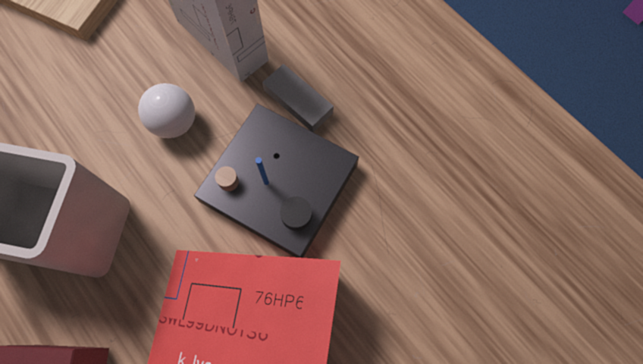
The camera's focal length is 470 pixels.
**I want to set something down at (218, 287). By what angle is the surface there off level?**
28°

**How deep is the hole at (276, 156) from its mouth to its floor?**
0.01 meters

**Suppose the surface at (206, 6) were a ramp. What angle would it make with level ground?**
90°

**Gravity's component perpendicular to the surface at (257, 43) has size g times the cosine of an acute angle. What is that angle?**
90°

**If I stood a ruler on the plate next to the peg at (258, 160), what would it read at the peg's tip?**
0.05 meters

